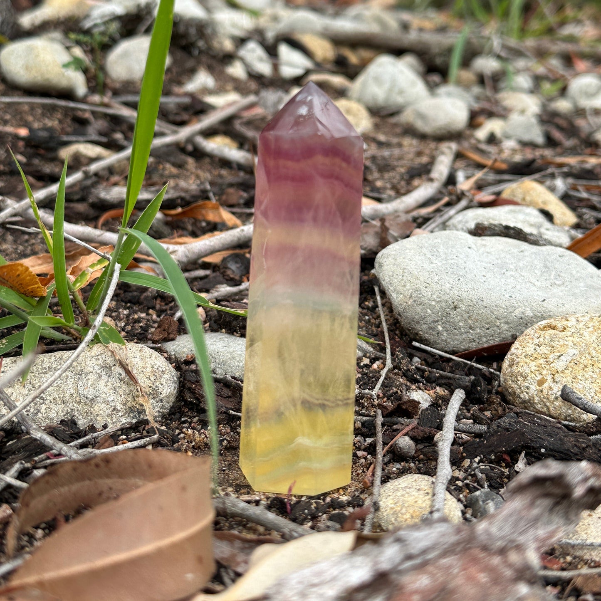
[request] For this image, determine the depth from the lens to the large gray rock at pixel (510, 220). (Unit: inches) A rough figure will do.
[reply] Around 13 inches.
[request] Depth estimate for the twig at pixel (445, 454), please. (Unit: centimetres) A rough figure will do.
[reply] Around 21 centimetres.
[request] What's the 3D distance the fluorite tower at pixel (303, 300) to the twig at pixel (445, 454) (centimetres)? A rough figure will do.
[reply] Around 5 centimetres.
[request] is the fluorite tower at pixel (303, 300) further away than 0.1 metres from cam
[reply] Yep.
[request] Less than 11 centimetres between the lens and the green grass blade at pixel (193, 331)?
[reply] Nope.
